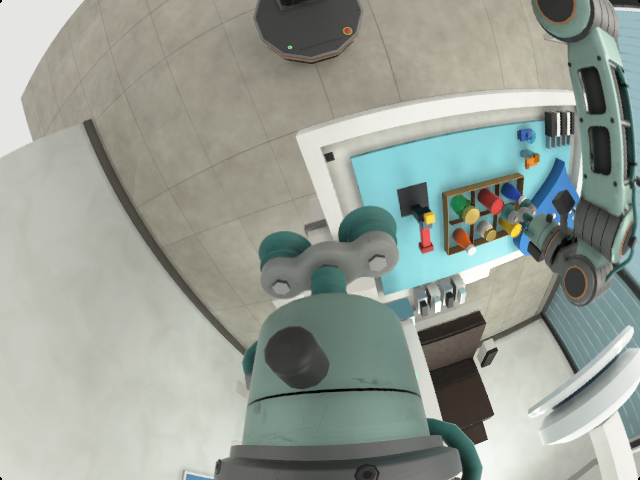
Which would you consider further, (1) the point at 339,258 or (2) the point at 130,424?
(2) the point at 130,424

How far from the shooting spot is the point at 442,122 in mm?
589

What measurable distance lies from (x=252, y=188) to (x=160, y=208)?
861mm

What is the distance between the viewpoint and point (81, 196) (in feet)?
3.714

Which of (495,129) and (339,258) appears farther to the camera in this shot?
(495,129)

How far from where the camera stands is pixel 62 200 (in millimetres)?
955

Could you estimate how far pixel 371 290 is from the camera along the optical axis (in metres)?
0.546

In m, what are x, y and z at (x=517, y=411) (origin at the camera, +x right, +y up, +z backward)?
(2.687, -2.334, -1.856)

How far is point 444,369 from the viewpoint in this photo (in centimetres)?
182.3

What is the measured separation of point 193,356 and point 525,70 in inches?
151.63

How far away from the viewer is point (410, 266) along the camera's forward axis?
0.851 meters

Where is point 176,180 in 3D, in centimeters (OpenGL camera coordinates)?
(-109.3, 45.3, -156.6)

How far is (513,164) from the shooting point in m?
0.616

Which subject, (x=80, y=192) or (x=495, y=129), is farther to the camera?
(x=80, y=192)

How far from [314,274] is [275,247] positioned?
0.030m

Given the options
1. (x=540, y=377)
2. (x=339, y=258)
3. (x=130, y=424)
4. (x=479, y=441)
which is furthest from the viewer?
(x=540, y=377)

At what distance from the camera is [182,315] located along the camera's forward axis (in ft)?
6.506

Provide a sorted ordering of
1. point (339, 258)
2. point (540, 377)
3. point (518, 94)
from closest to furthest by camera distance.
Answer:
1. point (339, 258)
2. point (518, 94)
3. point (540, 377)

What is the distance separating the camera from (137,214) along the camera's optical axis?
169.3 centimetres

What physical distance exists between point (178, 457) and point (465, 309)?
8.905ft

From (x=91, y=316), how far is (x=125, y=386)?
0.556 metres

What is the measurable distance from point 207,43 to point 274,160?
95.8 cm

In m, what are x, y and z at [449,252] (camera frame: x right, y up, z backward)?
(0.473, -0.046, -0.789)
